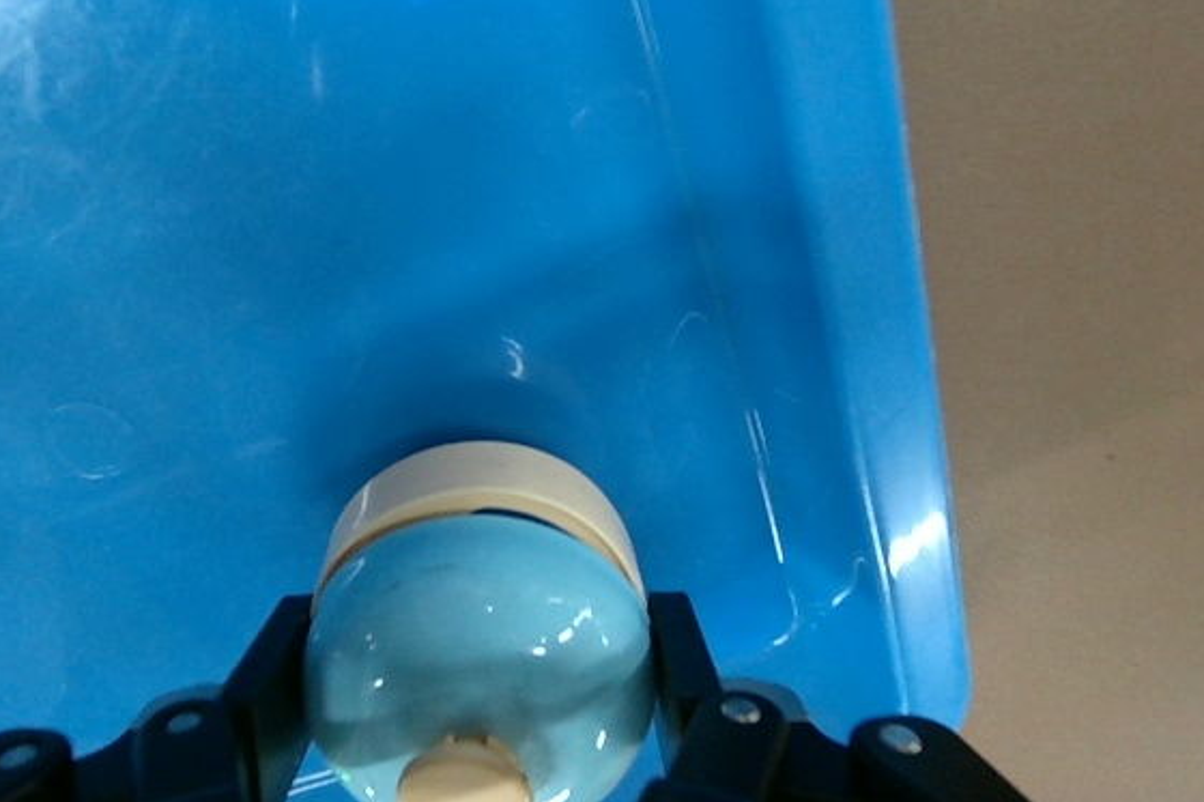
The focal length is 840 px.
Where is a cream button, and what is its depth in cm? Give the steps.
Location: (467, 792)
Endpoints: (398, 788), (529, 788)
Apparent size = 529 - 398 = 131 px
Actual size ≈ 1.8 cm
Distance from the camera = focal length * actual size / apparent size = 840 * 1.8 / 131 = 11.5 cm
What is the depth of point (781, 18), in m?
0.096
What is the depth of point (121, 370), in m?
0.143
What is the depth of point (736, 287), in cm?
14.0
